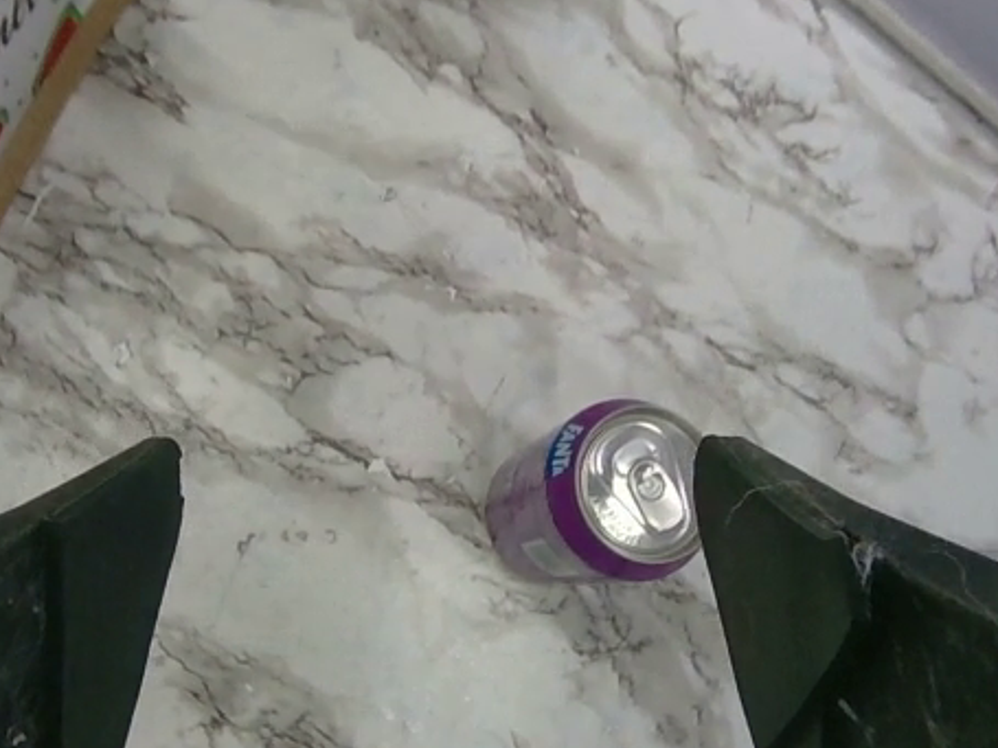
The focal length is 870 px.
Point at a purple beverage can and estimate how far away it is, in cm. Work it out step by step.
Pixel: (593, 501)
Opposite edges: (593, 406), (593, 580)
Apparent size = 580 - 406 = 174 px
Real size ~ 6.1 cm
Distance = focal length * real size / apparent size = 870 * 6.1 / 174 = 30.5 cm
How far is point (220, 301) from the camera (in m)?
0.395
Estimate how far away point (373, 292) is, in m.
0.412
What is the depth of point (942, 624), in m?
0.074
